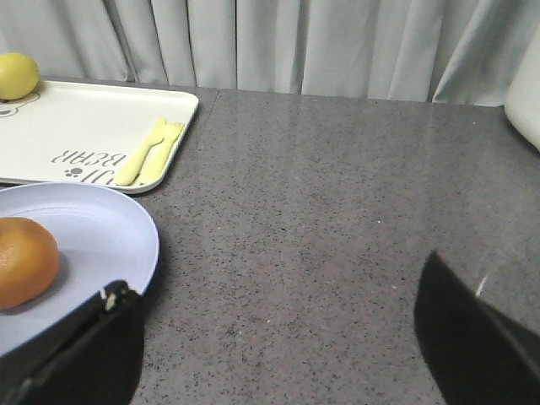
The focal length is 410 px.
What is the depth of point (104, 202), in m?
0.429
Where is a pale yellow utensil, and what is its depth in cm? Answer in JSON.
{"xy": [126, 175], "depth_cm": 49.3}
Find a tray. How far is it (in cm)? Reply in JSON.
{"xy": [70, 132], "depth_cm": 57.1}
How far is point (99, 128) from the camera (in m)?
0.585
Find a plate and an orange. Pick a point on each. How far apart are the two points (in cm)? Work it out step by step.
Plate: at (104, 232), depth ≈ 41.3 cm
Orange: at (29, 249), depth ≈ 32.7 cm
Difference in the image plane ≈ 2.5 cm
Depth difference = 41.3 - 32.7 = 8.6 cm
Total distance = √(difference in the image plane² + depth difference²) = √(2.5² + 8.6²) = 9.0 cm
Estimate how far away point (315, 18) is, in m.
0.640
